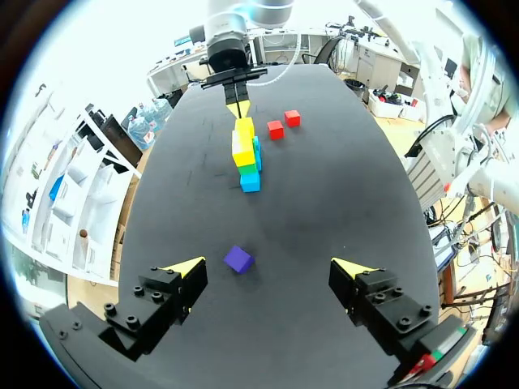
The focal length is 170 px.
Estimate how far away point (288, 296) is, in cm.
22.6
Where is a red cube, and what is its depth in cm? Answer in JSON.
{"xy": [276, 131], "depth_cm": 36.0}
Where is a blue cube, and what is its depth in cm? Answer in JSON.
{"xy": [249, 181], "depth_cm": 29.7}
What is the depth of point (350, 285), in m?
0.073
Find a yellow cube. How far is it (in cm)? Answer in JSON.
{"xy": [242, 143], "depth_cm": 26.1}
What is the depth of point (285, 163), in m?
0.342
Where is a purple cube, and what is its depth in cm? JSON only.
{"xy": [238, 259], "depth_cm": 23.6}
